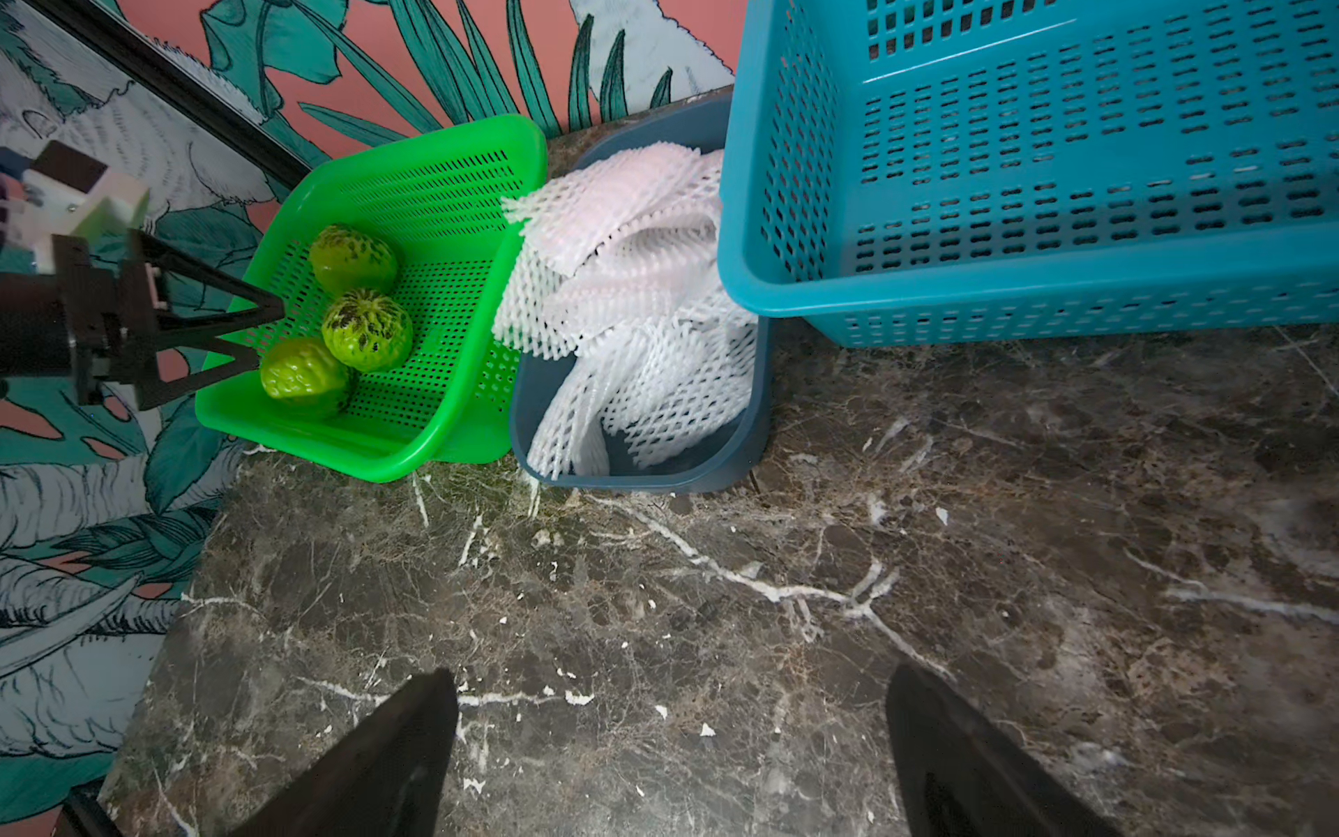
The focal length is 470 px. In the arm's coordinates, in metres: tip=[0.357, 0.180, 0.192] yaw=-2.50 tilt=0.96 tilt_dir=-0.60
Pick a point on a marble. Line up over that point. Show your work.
Marble: pixel (1053, 518)
Spot straight below the gripper: (811, 675)
Gap right in the image ≈ 0.119 m
Gap up in the image ≈ 0.064 m
Image right, in the arm's axes = (cos(yaw), sin(yaw)) = (cos(-2.50), sin(-2.50)) = (-0.801, -0.598)
Image up, in the arm's axes = (-sin(yaw), cos(yaw)) = (0.598, -0.801)
Move = gap right * image right + gap up * image up = 0.119 * (-0.801, -0.598) + 0.064 * (0.598, -0.801) = (-0.057, -0.122) m
New position = tip + move = (0.357, 0.180) + (-0.057, -0.122) = (0.300, 0.058) m
Length of the move = sqrt((-0.057)^2 + (-0.122)^2) = 0.135 m
Lined up before the move (within 0.02 m)? 0.135 >= 0.02, so no
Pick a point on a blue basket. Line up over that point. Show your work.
Blue basket: pixel (997, 169)
Spot straight below the gripper: (811, 675)
Gap right in the image ≈ 0.140 m
Gap up in the image ≈ 0.254 m
Image right, in the arm's axes = (cos(yaw), sin(yaw)) = (cos(-2.50), sin(-2.50)) = (-0.801, -0.598)
Image up, in the arm's axes = (-sin(yaw), cos(yaw)) = (0.598, -0.801)
Move = gap right * image right + gap up * image up = 0.140 * (-0.801, -0.598) + 0.254 * (0.598, -0.801) = (0.040, -0.287) m
New position = tip + move = (0.357, 0.180) + (0.040, -0.287) = (0.397, -0.107) m
Length of the move = sqrt(0.040^2 + (-0.287)^2) = 0.290 m
Lined up before the move (within 0.02 m)? 0.290 >= 0.02, so no
